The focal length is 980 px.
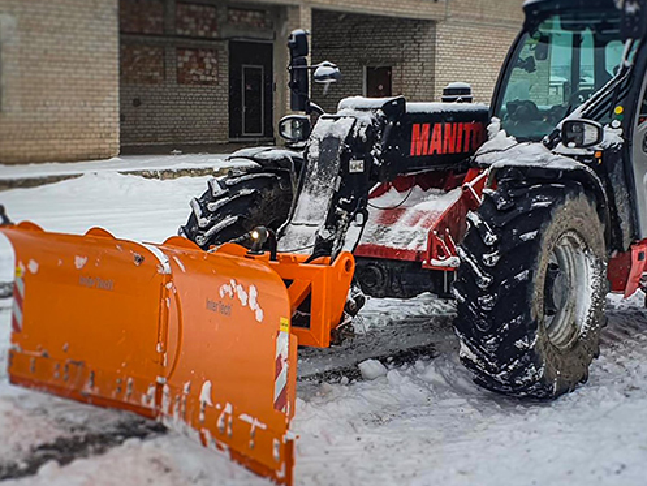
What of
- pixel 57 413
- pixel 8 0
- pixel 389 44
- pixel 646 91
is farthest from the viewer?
pixel 389 44

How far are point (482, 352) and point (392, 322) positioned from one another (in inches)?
76.1

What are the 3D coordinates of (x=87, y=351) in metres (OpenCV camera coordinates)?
(-1.10, 0.51, 4.69)

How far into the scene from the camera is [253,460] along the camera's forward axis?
3.92 meters

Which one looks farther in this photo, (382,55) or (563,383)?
(382,55)

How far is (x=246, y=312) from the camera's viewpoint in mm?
4156

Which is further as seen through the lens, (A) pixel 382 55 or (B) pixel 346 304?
(A) pixel 382 55

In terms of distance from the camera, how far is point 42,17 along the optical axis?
13.8 m

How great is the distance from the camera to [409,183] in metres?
5.59

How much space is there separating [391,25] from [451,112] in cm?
1334

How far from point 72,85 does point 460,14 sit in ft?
22.9

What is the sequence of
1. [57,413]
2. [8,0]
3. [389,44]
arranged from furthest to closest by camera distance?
[389,44] → [8,0] → [57,413]

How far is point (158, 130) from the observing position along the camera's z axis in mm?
19786

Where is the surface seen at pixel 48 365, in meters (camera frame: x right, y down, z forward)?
(-1.30, 0.58, 4.77)

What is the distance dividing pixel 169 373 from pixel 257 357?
60 centimetres

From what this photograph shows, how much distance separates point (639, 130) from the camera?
5.51 metres

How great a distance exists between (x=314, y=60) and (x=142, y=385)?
50.5ft

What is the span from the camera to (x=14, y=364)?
4878 mm

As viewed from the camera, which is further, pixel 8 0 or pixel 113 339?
pixel 8 0

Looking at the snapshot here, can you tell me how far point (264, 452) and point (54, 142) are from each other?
34.8ft

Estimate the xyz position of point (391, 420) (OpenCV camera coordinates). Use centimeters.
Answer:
(32, 83, 463)

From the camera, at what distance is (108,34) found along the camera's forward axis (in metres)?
14.8

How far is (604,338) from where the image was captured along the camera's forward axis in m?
6.20
